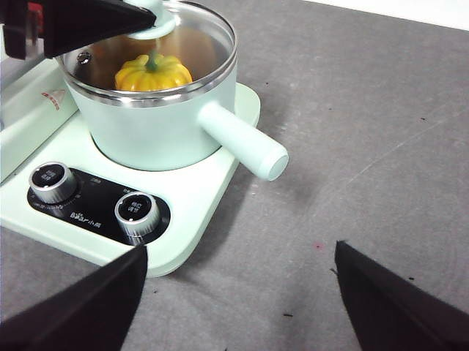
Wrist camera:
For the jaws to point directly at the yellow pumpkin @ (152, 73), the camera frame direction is up.
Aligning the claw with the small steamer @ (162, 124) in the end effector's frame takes 66 mm left and 11 mm up.
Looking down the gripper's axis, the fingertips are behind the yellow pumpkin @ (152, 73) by 244 mm.
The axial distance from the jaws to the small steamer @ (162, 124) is 168 mm.
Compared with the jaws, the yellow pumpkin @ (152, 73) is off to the left.
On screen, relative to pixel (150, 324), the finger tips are higher.
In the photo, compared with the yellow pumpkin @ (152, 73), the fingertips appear lower.
